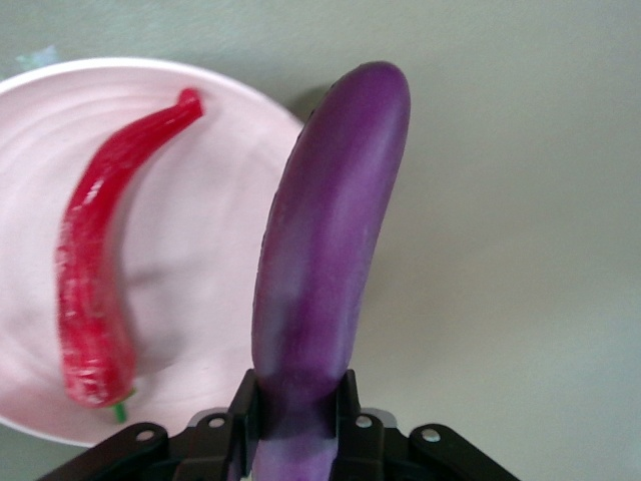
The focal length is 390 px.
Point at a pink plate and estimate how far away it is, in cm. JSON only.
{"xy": [196, 215], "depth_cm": 19.5}
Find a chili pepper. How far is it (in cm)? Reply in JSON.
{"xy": [96, 343], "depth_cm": 17.7}
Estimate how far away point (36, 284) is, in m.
0.185
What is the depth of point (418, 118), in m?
0.217
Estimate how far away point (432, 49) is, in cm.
20.4
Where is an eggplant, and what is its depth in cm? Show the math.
Location: (342, 167)
Opposite edges: (260, 257), (366, 281)
Size in the image = √((366 - 260)² + (281 - 257)²) = 109 px
Actual size ≈ 3.7 cm
Distance = focal length · actual size / size in the image = 390 · 3.7 / 109 = 13.2 cm
